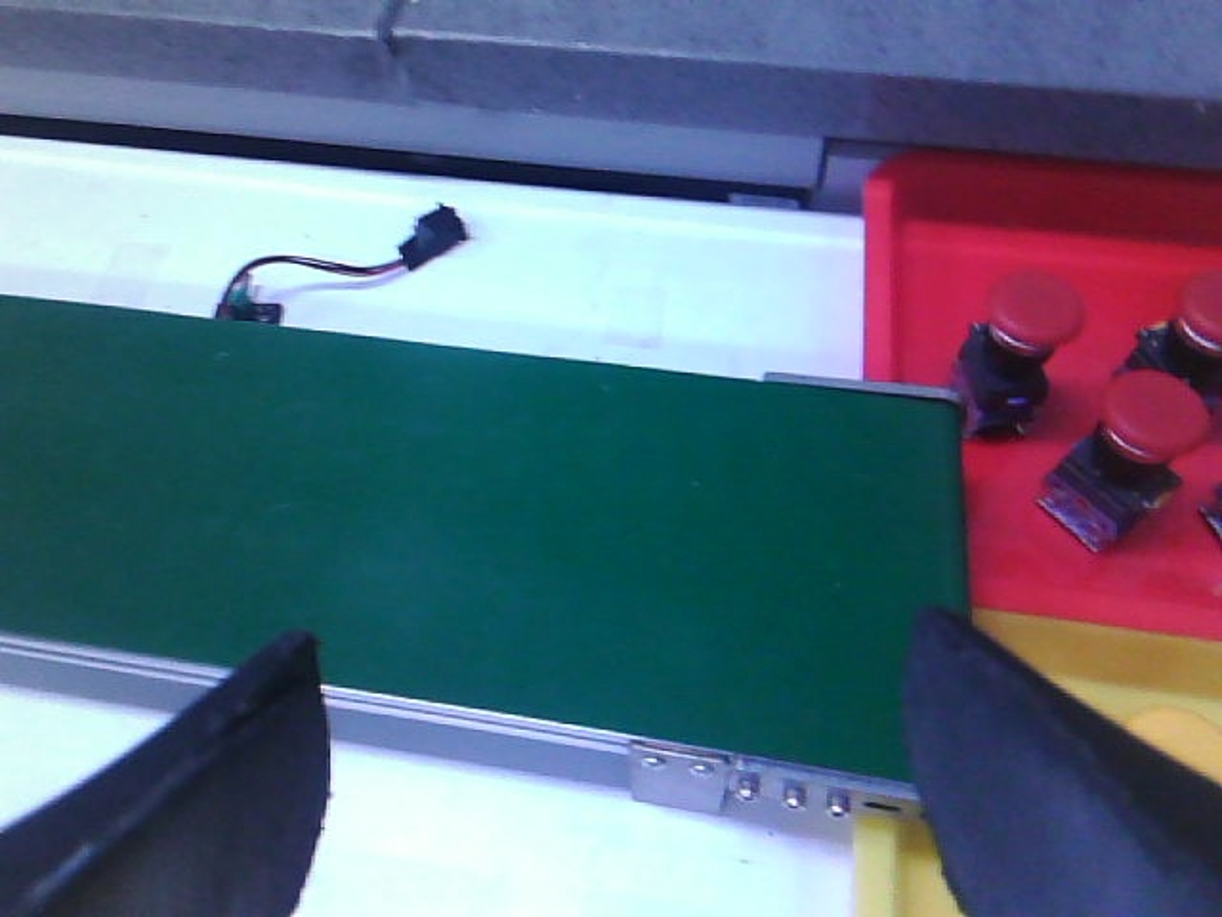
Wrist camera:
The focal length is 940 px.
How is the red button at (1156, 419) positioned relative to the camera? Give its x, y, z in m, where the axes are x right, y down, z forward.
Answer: (0.204, -0.006, 0.352)
